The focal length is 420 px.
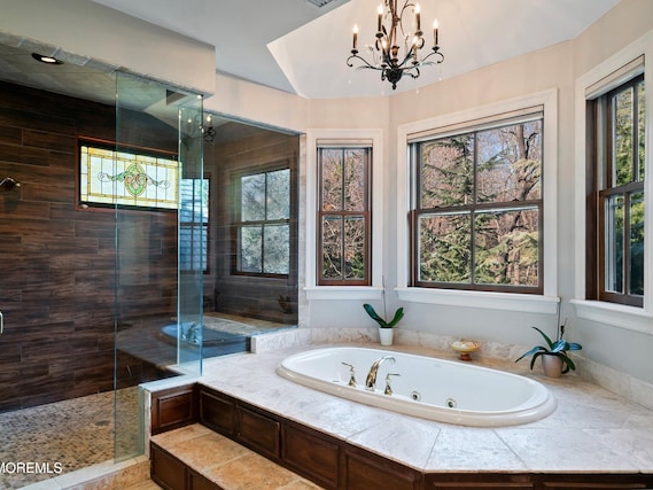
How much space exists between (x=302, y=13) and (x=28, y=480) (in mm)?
3141

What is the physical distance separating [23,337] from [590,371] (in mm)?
4174

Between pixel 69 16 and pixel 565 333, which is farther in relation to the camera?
pixel 565 333

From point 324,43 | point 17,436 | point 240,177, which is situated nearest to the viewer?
point 17,436

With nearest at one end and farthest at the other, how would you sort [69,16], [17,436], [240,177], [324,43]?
1. [69,16]
2. [17,436]
3. [324,43]
4. [240,177]

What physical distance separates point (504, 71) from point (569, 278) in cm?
165

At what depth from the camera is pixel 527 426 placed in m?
2.11

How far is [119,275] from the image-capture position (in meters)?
2.90

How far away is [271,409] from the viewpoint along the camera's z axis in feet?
7.64

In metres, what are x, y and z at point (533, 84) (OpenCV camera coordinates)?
(1.54, -1.20, 3.18)

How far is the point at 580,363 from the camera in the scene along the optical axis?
2.91 meters

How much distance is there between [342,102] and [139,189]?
2.02 metres

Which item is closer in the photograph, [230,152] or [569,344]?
[569,344]

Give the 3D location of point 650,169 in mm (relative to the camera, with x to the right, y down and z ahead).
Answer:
(1756, -412, 2333)

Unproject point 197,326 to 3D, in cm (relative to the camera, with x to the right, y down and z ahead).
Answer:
(-96, 61, 311)

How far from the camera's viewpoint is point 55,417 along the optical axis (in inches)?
125

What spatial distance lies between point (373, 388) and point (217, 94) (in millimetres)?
2574

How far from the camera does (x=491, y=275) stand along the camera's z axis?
346 centimetres

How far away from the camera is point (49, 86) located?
329cm

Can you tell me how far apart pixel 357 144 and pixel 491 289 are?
69.5 inches

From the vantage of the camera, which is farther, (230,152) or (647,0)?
(230,152)

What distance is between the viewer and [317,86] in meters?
3.86

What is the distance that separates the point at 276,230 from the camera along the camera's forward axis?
165 inches
